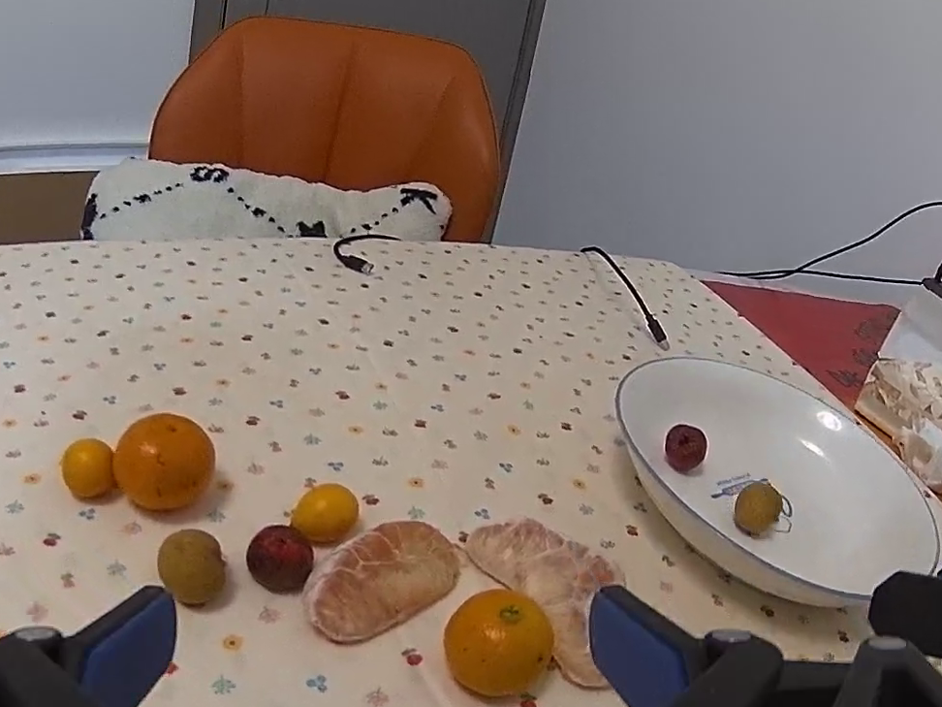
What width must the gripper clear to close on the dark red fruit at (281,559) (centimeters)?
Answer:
2.6
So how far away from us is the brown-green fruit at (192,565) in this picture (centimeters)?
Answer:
25.3
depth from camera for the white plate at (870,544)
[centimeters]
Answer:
34.1
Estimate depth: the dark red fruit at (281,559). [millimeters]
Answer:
269
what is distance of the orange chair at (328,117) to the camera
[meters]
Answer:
0.964
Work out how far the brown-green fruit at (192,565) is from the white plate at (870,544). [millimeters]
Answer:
358
